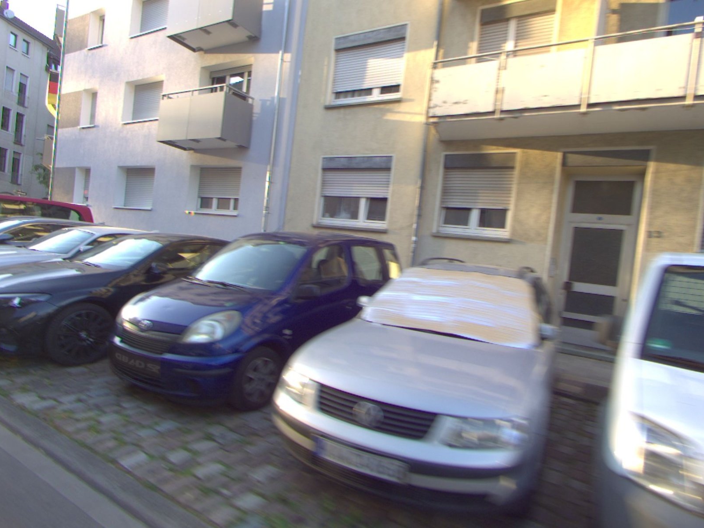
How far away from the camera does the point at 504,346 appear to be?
3.00m

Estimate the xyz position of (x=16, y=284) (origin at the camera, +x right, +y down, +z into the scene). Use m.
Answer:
(-3.36, 0.21, 4.54)

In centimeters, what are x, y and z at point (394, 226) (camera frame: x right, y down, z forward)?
(94, -78, 949)

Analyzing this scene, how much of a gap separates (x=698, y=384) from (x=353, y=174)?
8734mm

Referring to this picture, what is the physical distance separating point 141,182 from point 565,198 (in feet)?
43.8

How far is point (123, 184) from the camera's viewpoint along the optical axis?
15.6m

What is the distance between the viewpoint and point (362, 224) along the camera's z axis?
1011 centimetres

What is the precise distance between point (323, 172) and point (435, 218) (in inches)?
128

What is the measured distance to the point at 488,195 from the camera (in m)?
8.44

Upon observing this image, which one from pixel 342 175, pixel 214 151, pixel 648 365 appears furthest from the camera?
pixel 214 151

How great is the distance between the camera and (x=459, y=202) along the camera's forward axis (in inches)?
346

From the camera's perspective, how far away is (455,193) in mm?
8829

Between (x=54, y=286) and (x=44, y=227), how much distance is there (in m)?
5.69

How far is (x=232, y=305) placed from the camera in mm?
3923

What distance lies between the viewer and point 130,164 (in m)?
15.0

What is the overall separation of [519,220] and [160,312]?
645cm

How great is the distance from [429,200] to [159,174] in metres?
9.23

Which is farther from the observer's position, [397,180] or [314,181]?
[314,181]

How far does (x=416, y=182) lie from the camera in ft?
30.3

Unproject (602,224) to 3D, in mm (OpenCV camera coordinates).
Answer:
(4595, -705, 7764)

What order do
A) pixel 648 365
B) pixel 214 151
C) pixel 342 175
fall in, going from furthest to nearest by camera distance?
pixel 214 151 > pixel 342 175 > pixel 648 365

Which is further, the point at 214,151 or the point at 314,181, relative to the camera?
the point at 214,151
